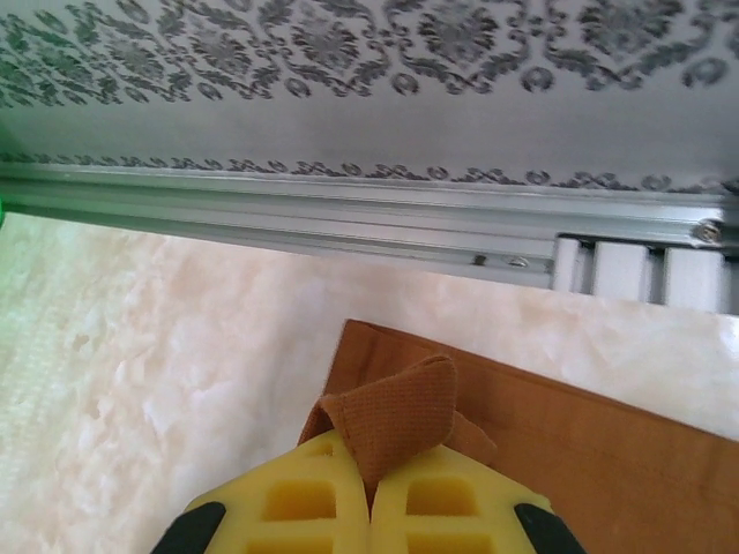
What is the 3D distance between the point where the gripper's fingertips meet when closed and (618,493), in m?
0.126

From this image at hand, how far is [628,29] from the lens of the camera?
15.6 cm

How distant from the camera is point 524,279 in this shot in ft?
0.765

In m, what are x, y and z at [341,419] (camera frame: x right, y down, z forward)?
(-0.005, 0.022, 0.074)

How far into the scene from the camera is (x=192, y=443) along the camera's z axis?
0.794 ft

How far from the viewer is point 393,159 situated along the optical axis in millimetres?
280

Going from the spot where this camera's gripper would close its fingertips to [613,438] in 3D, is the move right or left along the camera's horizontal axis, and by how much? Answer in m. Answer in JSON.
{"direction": "right", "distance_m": 0.093}

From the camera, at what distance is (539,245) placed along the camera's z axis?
23.6cm

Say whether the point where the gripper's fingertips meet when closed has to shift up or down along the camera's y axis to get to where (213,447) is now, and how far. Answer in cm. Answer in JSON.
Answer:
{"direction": "down", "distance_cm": 5.2}

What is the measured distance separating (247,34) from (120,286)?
0.183 meters

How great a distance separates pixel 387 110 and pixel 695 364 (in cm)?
18.0

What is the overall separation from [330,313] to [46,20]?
0.212 meters

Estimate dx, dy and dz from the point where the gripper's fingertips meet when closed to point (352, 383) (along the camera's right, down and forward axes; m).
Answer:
(-0.009, 0.013, 0.124)

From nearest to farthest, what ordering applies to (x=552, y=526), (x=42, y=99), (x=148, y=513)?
(x=552, y=526) < (x=148, y=513) < (x=42, y=99)

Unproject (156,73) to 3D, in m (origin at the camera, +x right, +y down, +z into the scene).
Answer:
(-0.120, -0.118, 0.254)

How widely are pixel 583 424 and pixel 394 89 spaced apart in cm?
17.0

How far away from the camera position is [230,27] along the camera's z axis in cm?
20.5

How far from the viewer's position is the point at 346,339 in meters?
0.224

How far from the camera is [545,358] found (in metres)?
0.197

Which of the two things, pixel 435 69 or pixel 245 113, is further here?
pixel 245 113

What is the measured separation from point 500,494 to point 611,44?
0.167 metres

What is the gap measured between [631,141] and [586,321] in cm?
8.8

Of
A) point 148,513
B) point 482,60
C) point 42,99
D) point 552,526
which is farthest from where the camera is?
point 42,99

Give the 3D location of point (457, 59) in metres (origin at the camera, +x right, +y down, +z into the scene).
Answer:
(0.037, -0.093, 0.188)

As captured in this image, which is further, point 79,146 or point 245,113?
point 79,146

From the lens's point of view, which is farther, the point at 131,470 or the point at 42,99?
the point at 42,99

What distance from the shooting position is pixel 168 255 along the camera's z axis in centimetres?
29.1
